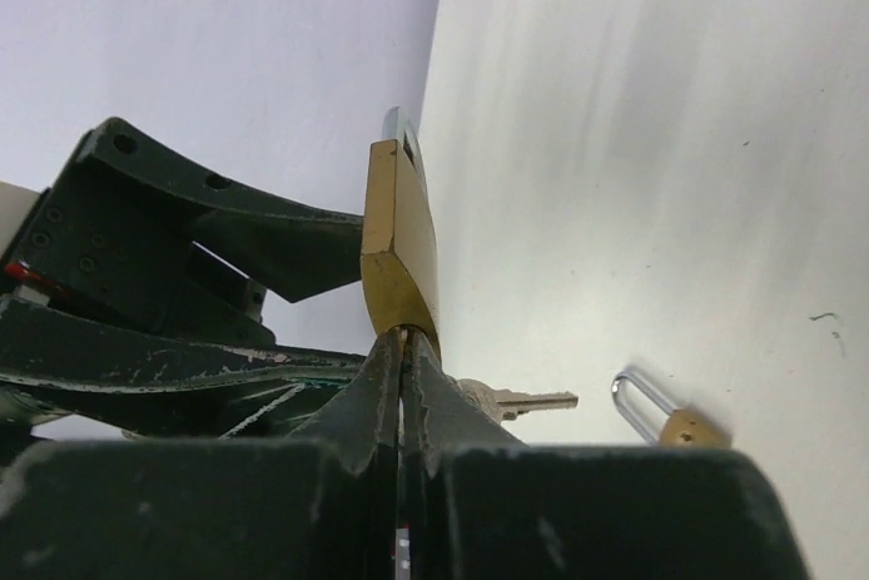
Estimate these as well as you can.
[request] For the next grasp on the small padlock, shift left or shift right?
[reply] right
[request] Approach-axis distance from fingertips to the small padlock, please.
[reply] 1.9cm
